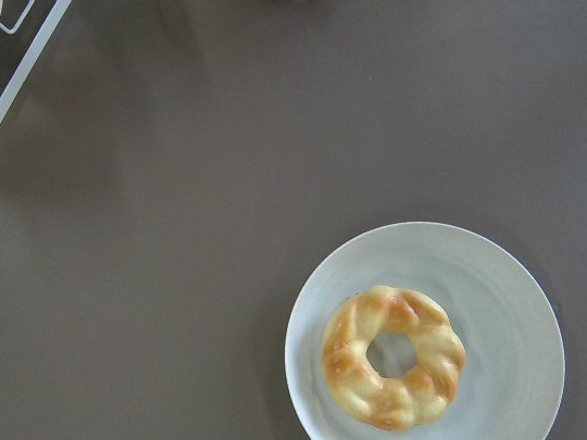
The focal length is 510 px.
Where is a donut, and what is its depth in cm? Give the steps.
Location: (394, 404)
Endpoints: (373, 425), (409, 289)
Size in pixels = √((409 - 373)² + (425 - 289)²) = 141 px
Real size ≈ 10.1 cm
Depth = focal length · real size / size in pixels = 510 · 10.1 / 141 = 36.5 cm
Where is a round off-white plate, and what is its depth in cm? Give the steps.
Location: (498, 420)
Endpoints: (285, 362), (563, 362)
Size in pixels = 563 - 285 = 278 px
Real size ≈ 19.8 cm
Depth = focal length · real size / size in pixels = 510 · 19.8 / 278 = 36.3 cm
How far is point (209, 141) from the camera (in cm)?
42.4
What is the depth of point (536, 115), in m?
0.413
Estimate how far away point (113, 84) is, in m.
0.438
